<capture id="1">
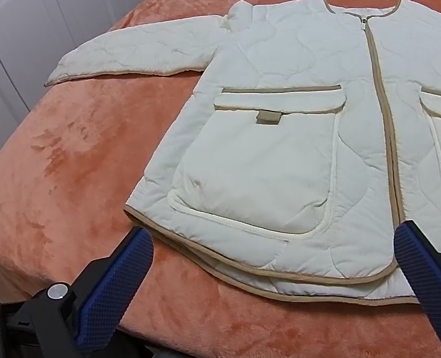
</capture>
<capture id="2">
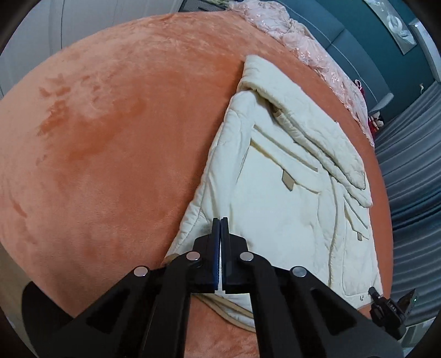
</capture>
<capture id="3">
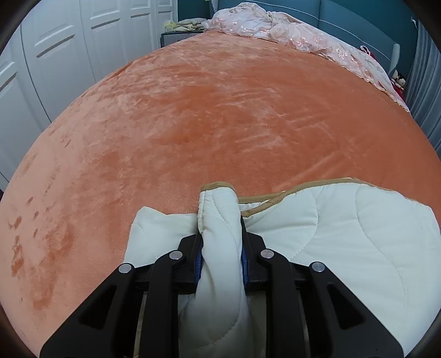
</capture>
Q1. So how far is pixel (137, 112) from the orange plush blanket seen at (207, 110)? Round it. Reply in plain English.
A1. Somewhere around 4 inches.

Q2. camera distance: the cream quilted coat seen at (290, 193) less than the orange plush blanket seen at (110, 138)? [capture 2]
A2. No.

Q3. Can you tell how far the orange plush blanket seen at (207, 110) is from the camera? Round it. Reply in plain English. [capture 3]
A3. It's 9 inches away.

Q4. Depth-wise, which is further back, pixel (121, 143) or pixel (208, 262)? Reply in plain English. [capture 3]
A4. Pixel (121, 143) is further away.

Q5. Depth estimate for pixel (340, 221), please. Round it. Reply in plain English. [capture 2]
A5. Depth: 10 inches.

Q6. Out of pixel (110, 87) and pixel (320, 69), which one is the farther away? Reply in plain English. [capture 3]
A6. The farther one is pixel (320, 69).

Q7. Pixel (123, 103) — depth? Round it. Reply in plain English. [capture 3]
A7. It's about 9 inches away.

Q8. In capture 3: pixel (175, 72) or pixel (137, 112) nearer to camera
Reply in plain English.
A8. Pixel (137, 112), by the look of it.

